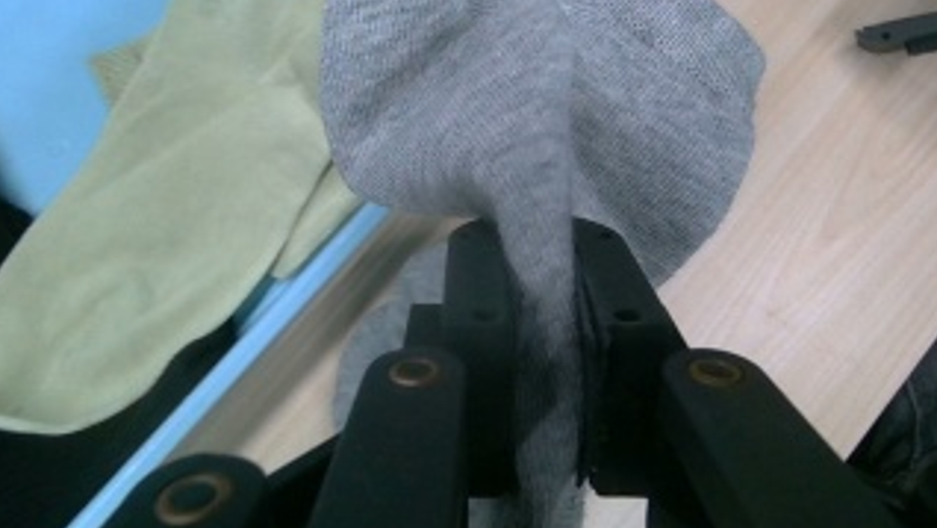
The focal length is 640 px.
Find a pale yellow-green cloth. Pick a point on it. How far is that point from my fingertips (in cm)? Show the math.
Where the fingertips would meet: at (523, 272), depth ≈ 11.4 cm
Pale yellow-green cloth: at (190, 210), depth ≈ 22.8 cm
Forward = object depth - fingertip depth = 22.8 - 11.4 = 11.4 cm
Right of the fingertips ≈ -10.9 cm
Down from the fingertips ≈ -1.4 cm
Total distance = sqrt(forward^2 + right^2 + down^2) = sqrt(11.4^2 + (-10.9)^2 + (-1.4)^2) = 15.8 cm
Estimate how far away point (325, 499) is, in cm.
5.3
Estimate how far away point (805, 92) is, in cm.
28.4
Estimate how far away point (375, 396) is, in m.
0.067
